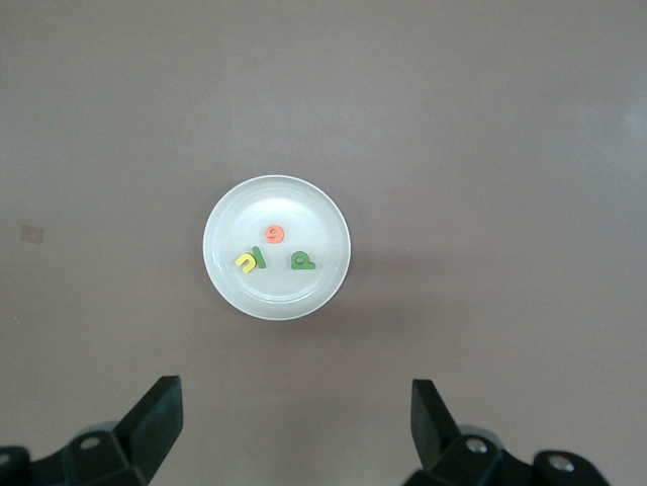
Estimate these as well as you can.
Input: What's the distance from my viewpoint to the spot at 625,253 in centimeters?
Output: Maybe 56.4 cm.
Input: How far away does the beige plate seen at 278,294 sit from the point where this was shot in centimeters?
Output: Maybe 55.5 cm.
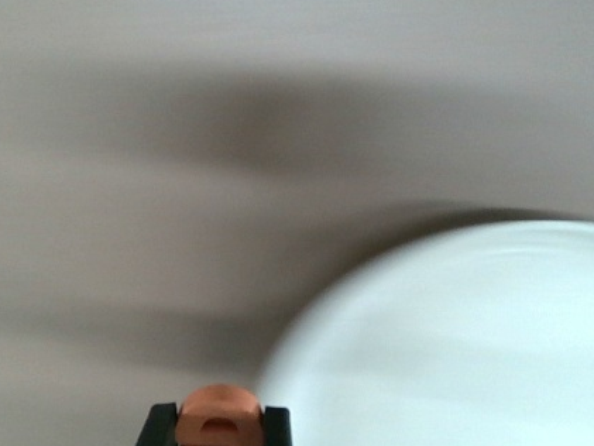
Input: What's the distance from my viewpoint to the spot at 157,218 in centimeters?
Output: Maybe 21.3 cm.
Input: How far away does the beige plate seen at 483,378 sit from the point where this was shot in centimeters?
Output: Maybe 22.8 cm.
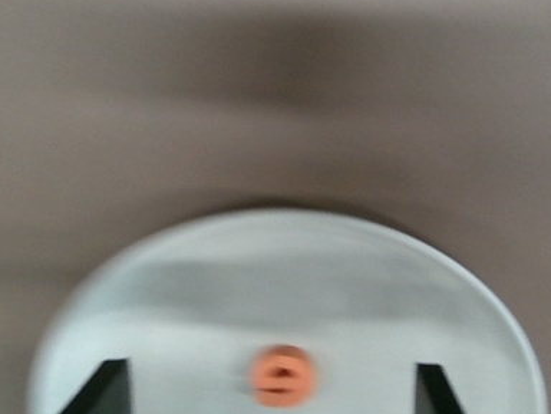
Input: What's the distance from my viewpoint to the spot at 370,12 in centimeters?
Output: Maybe 18.4 cm.
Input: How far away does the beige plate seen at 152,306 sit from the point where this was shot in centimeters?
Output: Maybe 22.3 cm.
